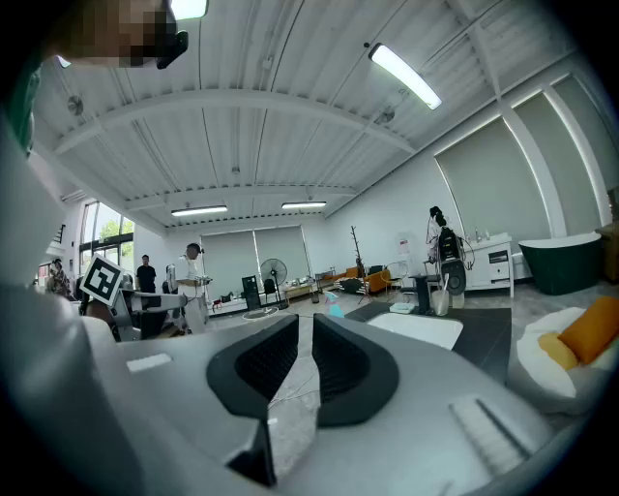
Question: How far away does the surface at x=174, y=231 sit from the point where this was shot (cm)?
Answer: 355

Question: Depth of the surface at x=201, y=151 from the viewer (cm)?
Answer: 159

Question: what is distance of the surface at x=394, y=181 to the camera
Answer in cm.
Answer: 290

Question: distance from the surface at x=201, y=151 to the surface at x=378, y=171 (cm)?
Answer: 349

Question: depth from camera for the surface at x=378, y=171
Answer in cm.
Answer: 305

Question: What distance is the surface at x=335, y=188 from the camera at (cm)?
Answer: 355

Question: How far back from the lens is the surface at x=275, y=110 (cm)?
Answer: 135

